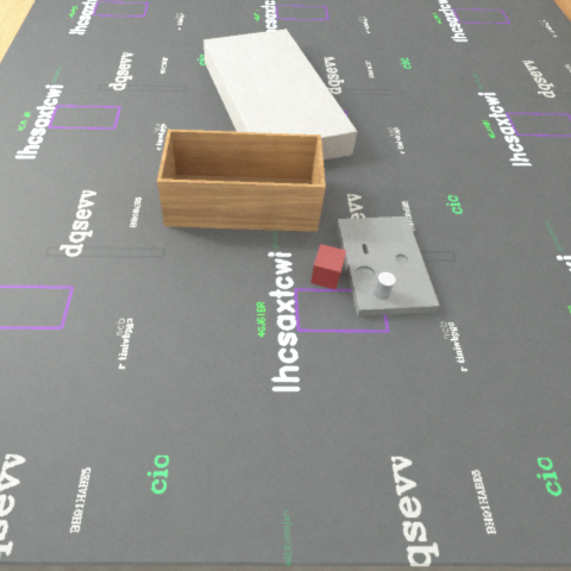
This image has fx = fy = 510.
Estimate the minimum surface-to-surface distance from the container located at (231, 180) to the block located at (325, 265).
1.7 inches.

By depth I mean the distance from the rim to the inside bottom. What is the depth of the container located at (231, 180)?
2.4 inches.

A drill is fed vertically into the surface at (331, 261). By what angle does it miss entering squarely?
0°.

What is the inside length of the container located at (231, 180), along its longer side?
6.4 inches.

